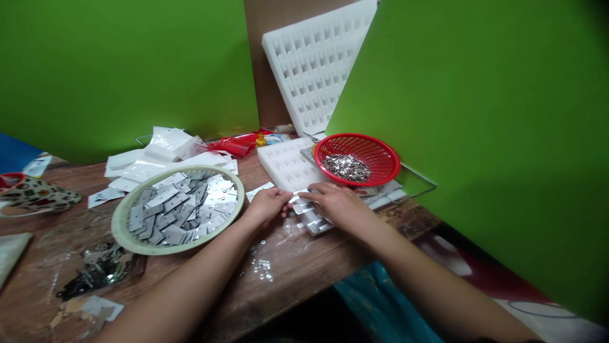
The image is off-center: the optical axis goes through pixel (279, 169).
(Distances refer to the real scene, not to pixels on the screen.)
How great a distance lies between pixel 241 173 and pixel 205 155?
0.128 metres

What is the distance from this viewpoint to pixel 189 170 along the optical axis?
36.8 centimetres

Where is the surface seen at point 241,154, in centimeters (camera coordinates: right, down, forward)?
(-12.2, -6.6, 48.2)

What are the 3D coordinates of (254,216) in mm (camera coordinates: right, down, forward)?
(-41, 102, 252)

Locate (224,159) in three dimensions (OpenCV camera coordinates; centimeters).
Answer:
(-16.3, -4.2, 44.4)

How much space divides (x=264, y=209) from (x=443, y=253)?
1.320 meters

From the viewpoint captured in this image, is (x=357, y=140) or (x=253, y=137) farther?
(x=253, y=137)

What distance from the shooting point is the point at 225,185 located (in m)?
0.347

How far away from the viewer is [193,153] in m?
0.478

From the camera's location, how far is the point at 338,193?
25.5 cm

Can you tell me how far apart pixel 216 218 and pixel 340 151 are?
351 millimetres

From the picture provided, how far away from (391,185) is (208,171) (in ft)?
1.425

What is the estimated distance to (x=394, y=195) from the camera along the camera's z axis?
0.348 meters

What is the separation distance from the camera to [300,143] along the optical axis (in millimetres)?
488

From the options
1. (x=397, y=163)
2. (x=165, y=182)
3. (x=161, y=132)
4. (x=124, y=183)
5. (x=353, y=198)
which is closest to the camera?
(x=353, y=198)

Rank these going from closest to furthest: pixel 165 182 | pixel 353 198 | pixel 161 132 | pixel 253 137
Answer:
pixel 353 198 < pixel 165 182 < pixel 161 132 < pixel 253 137

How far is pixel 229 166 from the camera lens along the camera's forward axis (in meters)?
0.449

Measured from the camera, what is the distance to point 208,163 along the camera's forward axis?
42.1cm

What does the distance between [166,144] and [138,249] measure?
0.346 metres

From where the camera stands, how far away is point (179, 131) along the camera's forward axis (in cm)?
47.0

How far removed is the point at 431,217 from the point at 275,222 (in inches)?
15.32

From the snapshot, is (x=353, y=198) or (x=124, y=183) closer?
(x=353, y=198)

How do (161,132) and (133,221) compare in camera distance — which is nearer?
(133,221)
